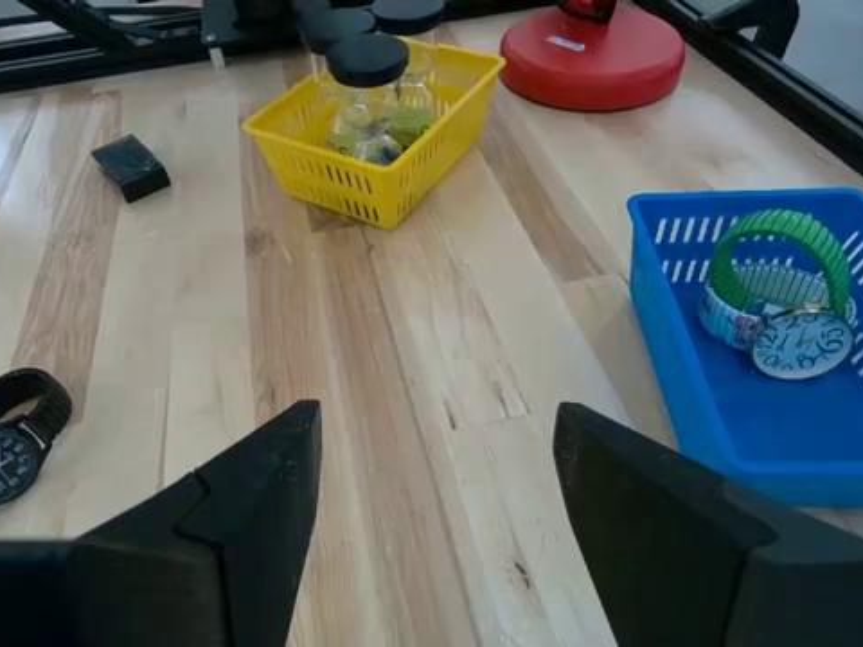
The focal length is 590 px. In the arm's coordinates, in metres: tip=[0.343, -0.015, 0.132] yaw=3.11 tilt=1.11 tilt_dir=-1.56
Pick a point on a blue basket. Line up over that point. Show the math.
Blue basket: at (840, 439)
Where the gripper would land: (441, 646)
Error right in the image ~ 0.181 m
Error up in the image ~ 0.079 m
Image right, in the arm's axes = (cos(yaw), sin(yaw)) = (cos(3.11), sin(3.11)) = (-1.000, 0.032)
Image up, in the arm's axes = (-sin(yaw), cos(yaw)) = (-0.032, -1.000)
Move = error right * image right + error up * image up = 0.181 * (-1.000, 0.032) + 0.079 * (-0.032, -1.000) = (-0.184, -0.073) m
New position = tip + move = (0.343, -0.015) + (-0.184, -0.073) = (0.159, -0.088) m
Distance to move = sqrt((-0.184)**2 + (-0.073)**2) = 0.198 m
Lined up already (within 0.02 m)? 0.198 >= 0.02, so no
